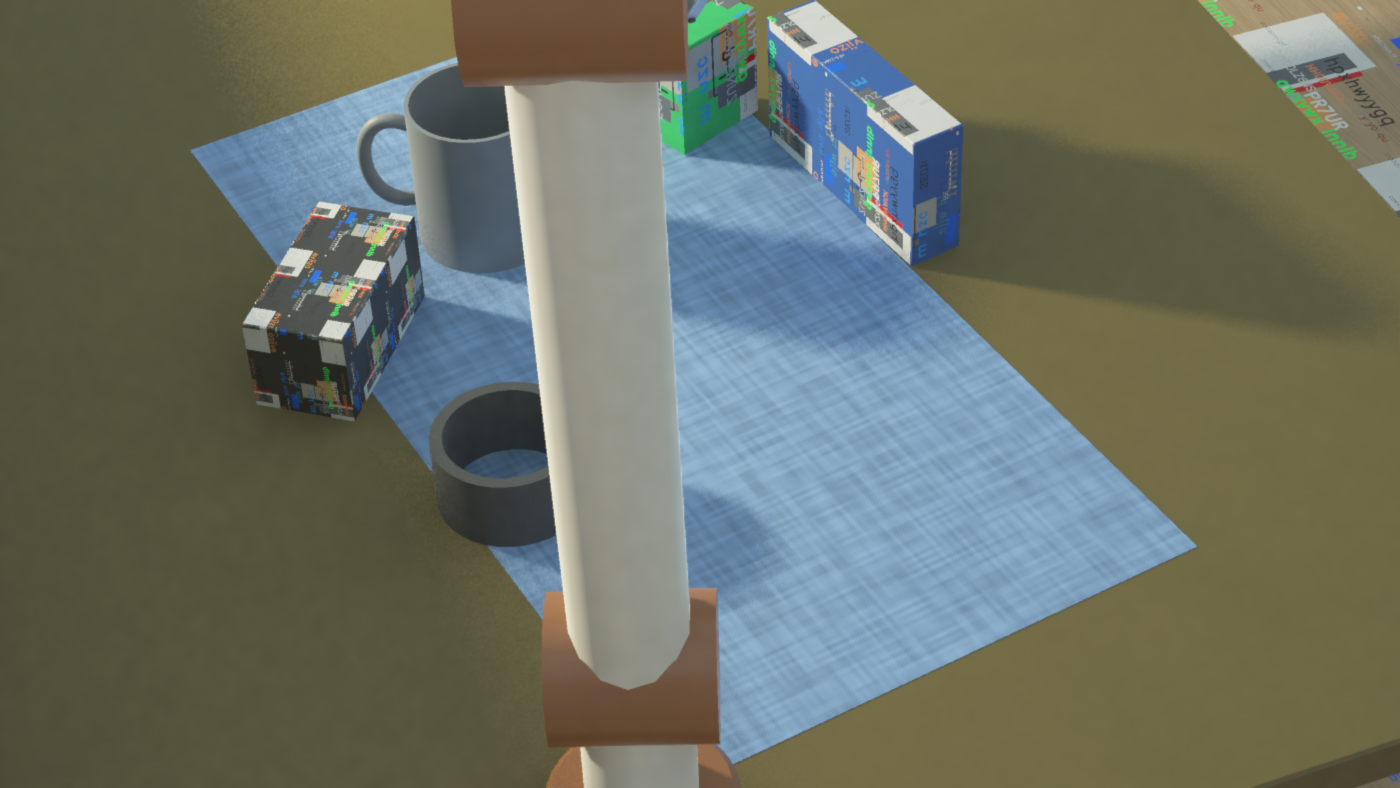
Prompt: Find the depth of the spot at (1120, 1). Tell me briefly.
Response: It's 6.6 ft away.

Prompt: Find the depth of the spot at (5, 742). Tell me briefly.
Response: It's 5.0 ft away.

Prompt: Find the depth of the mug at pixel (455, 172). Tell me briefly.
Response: It's 5.7 ft away.

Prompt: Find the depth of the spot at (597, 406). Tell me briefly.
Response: It's 3.9 ft away.

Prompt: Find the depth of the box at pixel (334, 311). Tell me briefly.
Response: It's 5.5 ft away.

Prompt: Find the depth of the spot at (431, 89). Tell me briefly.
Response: It's 5.9 ft away.

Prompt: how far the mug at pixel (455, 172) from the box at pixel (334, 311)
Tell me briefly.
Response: Around 0.4 ft, point to point.

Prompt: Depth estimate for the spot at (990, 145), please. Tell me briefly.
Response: Close to 6.2 ft.

